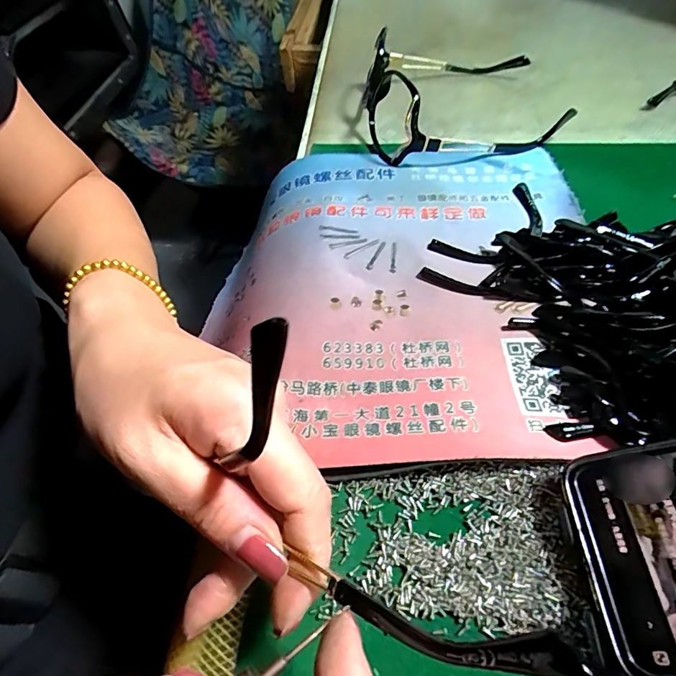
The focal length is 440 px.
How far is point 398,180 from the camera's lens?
1.050ft

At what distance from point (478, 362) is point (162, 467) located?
0.166m

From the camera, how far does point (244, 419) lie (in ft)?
0.496

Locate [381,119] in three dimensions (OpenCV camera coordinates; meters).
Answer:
(0.036, -0.182, 0.367)

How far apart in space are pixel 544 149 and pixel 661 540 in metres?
0.277

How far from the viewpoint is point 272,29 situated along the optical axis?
1.116 metres

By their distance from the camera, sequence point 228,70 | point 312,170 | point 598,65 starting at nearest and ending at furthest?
point 312,170, point 598,65, point 228,70

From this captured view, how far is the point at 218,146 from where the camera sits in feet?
3.636

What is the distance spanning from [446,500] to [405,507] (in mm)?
19

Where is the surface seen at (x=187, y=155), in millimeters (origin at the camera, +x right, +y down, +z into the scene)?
(-366, -443, 1066)

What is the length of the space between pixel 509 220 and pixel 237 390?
0.226m

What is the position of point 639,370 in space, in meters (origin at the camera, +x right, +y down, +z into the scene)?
(0.144, 0.016, 0.210)

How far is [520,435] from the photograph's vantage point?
0.682 feet

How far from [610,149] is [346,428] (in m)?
0.296

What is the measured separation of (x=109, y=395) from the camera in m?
0.157

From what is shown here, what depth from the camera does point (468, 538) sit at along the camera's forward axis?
0.629 feet

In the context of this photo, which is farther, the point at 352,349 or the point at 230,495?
the point at 352,349

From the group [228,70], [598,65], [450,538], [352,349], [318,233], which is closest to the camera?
[450,538]

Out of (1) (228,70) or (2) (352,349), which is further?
(1) (228,70)

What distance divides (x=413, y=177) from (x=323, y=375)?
0.171 m

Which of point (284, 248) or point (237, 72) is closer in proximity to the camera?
point (284, 248)

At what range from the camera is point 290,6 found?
1.085m

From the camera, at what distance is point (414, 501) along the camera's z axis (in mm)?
203
